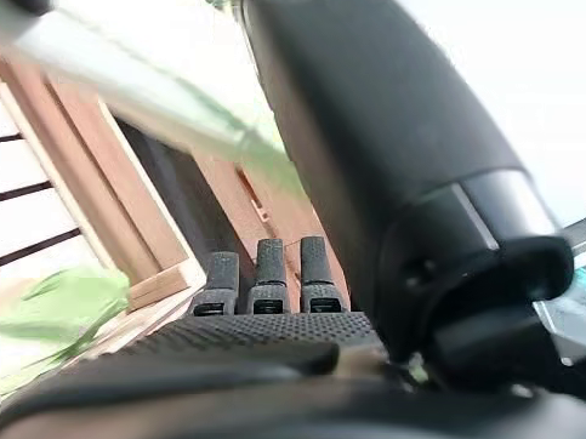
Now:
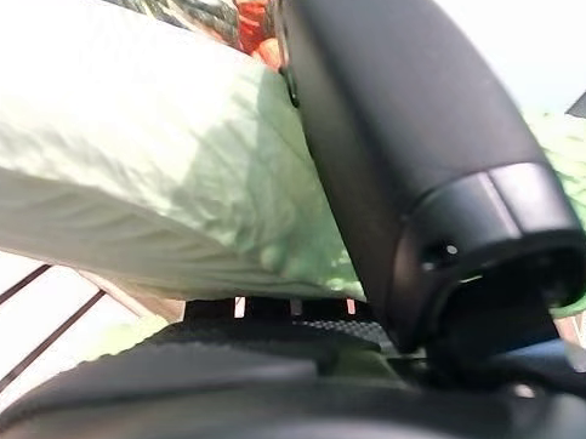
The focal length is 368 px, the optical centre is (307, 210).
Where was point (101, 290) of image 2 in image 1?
[80, 230]
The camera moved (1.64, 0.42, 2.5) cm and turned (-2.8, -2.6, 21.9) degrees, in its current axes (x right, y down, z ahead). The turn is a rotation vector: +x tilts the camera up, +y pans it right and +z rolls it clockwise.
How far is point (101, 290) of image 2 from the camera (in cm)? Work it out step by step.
Match in image 1: (80, 230)
Lens distortion: small
With the camera's turn undone = (80, 230) rotated by (2.8, 2.6, -21.9) degrees = (123, 290)
Shift in x = 123 - 101 = 22 px
Pixels from centre = 123 - 307 = -184 px
Depth = (focal length * move right - pixels from centre * move ahead) / shift = (368 * 1.64 - (-184) * 2.5) / 22 = (603.52 - (-460)) / 22 = 1063.52 / 22 = 48.3 cm
